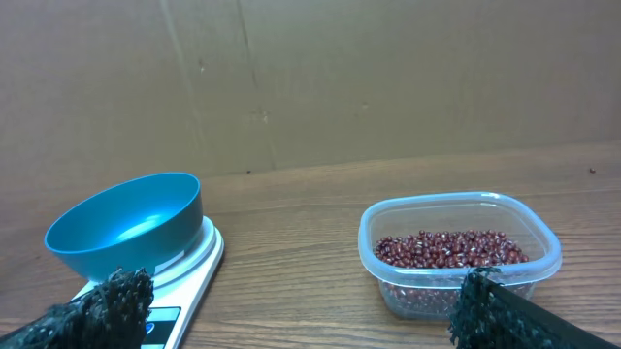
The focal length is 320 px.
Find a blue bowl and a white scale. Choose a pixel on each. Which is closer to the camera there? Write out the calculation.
Blue bowl: pixel (117, 224), depth ≈ 42.0 cm
White scale: pixel (184, 275), depth ≈ 35.6 cm
Depths: 35.6 < 42.0
Closer: white scale
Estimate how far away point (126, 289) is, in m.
0.08
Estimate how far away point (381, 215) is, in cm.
33.3
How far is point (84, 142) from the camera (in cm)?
68.8
